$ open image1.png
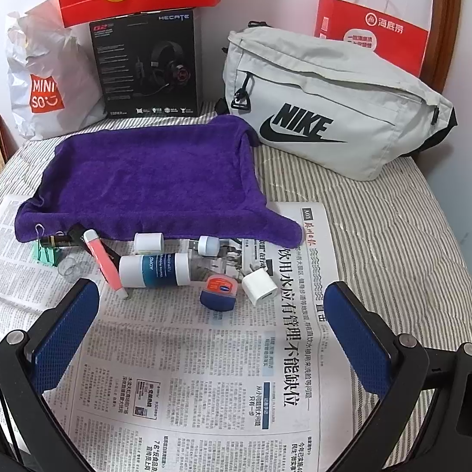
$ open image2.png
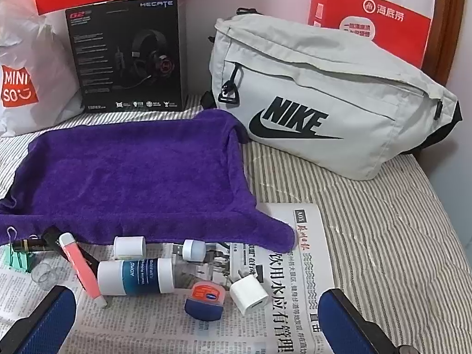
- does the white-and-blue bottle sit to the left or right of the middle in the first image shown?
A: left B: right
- A
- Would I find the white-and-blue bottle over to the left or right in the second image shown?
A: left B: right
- A
